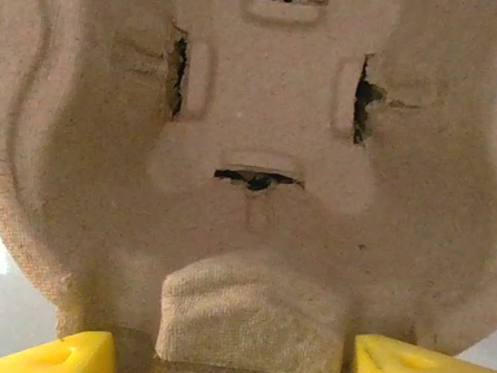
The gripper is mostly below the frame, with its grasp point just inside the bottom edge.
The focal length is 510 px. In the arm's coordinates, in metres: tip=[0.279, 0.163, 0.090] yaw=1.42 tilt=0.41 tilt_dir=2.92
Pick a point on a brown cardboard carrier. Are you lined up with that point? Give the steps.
Brown cardboard carrier: at (268, 58)
Going straight down, the gripper lands at: (233, 356)
Error right in the image: about 0.009 m
Error up in the image: about 0.060 m
Image right, in the arm's axes = (cos(yaw), sin(yaw)) = (cos(1.42), sin(1.42)) = (0.150, 0.989)
Image up, in the arm's axes = (-sin(yaw), cos(yaw)) = (-0.989, 0.150)
Move = error right * image right + error up * image up = 0.009 * (0.150, 0.989) + 0.060 * (-0.989, 0.150) = (-0.058, 0.018) m
Goal = tip + move = (0.279, 0.163) + (-0.058, 0.018) = (0.221, 0.181) m
Length of the move = sqrt((-0.058)^2 + 0.018^2) = 0.061 m
Lined up (within 0.02 m)? 0.061 >= 0.02, so no
